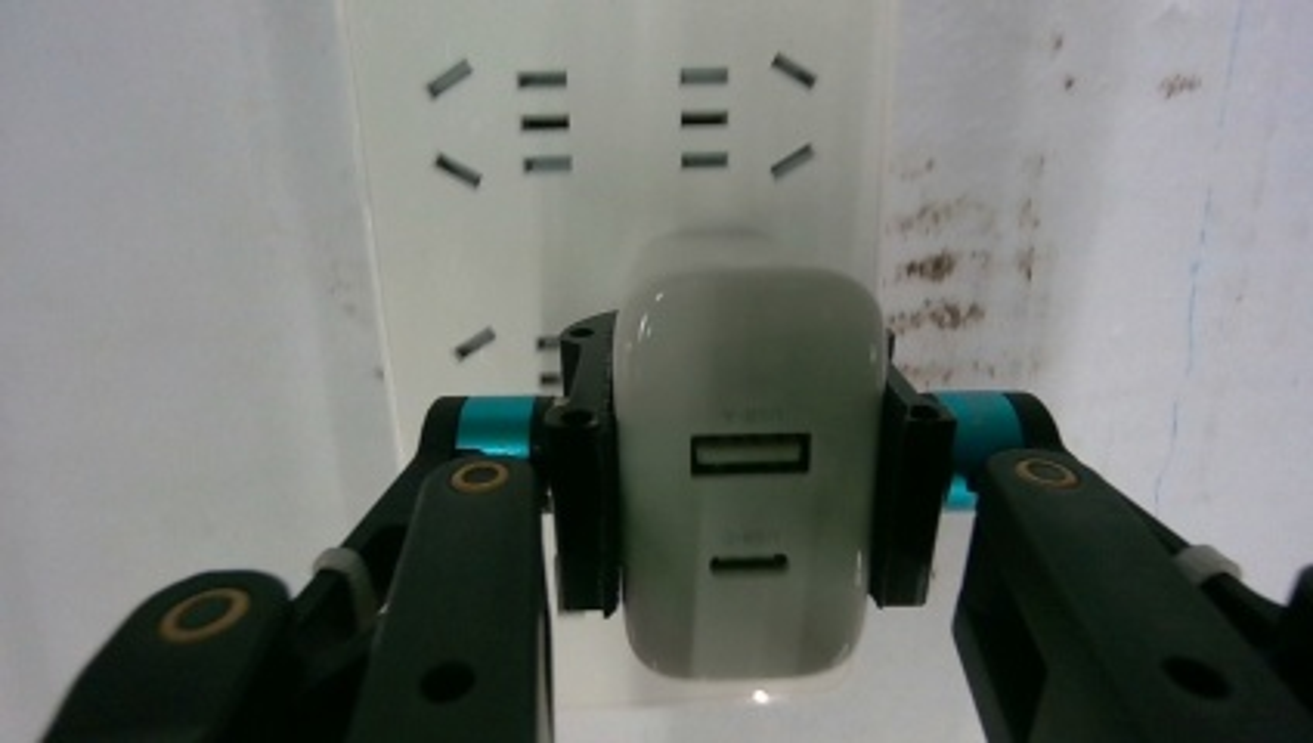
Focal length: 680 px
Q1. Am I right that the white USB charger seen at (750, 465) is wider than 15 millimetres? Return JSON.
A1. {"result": true}

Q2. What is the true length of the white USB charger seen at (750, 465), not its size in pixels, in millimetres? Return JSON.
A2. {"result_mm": 66}

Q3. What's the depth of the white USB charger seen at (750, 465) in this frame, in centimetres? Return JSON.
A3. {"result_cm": 8.3}

